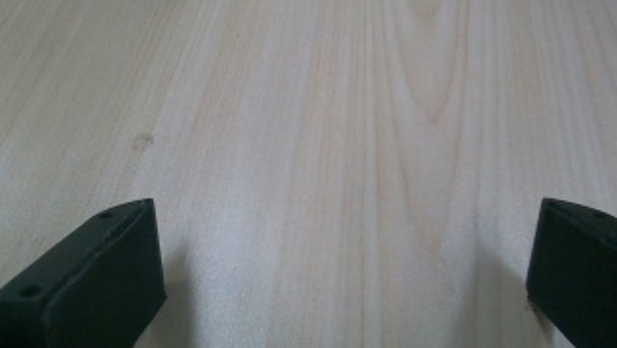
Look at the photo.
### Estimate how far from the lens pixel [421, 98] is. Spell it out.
One hundred twenty-eight millimetres

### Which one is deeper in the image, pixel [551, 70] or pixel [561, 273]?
Pixel [551, 70]

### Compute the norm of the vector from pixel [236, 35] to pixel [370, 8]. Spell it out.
Forty-seven millimetres

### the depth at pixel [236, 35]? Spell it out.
One hundred forty-one millimetres

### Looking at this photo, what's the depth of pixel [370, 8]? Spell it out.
One hundred forty-eight millimetres

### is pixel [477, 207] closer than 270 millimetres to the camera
Yes

